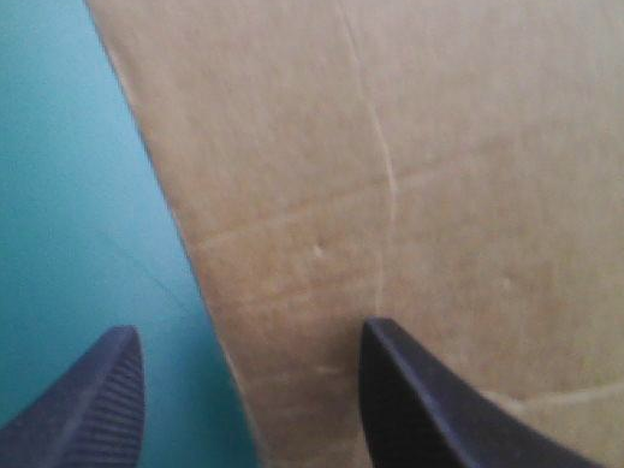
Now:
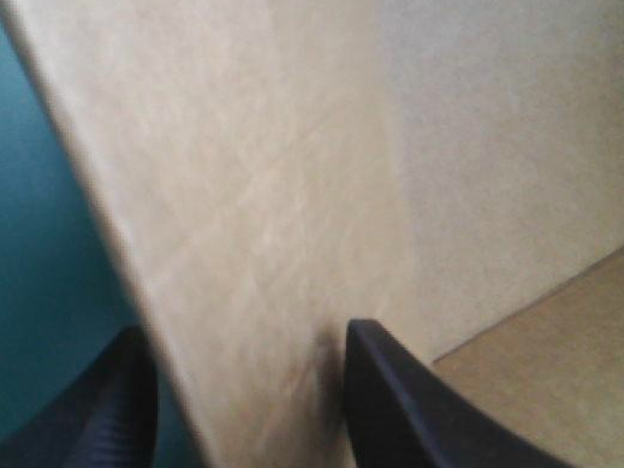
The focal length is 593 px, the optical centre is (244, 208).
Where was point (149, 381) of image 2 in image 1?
on the gripper
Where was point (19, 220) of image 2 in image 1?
[187, 317]
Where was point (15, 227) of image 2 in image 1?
[185, 321]
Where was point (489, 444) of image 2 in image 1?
on the gripper
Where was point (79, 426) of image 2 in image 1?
on the gripper
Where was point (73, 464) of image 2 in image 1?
on the gripper
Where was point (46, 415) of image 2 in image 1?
on the gripper
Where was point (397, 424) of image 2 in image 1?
on the gripper
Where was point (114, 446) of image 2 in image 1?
on the gripper
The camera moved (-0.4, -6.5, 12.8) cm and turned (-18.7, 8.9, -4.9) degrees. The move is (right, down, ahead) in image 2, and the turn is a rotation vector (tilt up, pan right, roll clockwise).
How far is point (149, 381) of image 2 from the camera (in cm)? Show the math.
Same point in image 1: it moves with the camera, so can't triangulate
Estimated depth ≈ 11.0 cm
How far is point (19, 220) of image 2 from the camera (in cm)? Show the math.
Same point in image 1: (187, 317)
Lens distortion: small
Corrected for the turn = (187, 317) rotated by (18.7, -8.9, 4.9) degrees = (91, 112)
Parallax in y = 112 - 220 = -108 px
Pixels from centre = 112 - 208 = -96 px
Depth = (focal length * move down - pixels from centre * move ahead) / parallax = (593 * (-6.5) - (-96) * 12.8) / (-108) = (-3854.5 - (-1228.8)) / (-108) = -2625.7 / (-108) = 24.3 cm
